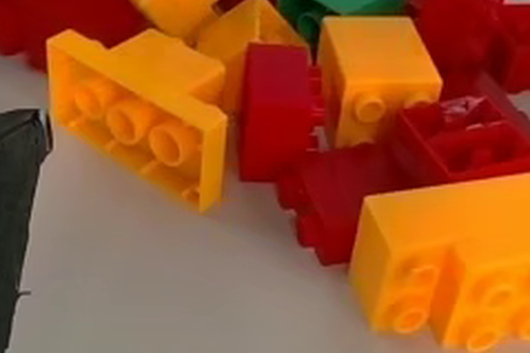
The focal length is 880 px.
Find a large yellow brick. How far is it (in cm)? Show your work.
Position in the image: (477, 254)
Edge pixels: (470, 181), (494, 348)
Size in pixels = √((494 − 470)² + (348 − 181)²) = 169 px
Physical size ≈ 4.2 cm
Depth = focal length × physical size ÷ size in pixels = 880 × 4.2 ÷ 169 = 21.9 cm
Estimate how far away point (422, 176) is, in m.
0.240
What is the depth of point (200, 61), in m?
0.258
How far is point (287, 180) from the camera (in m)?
0.253
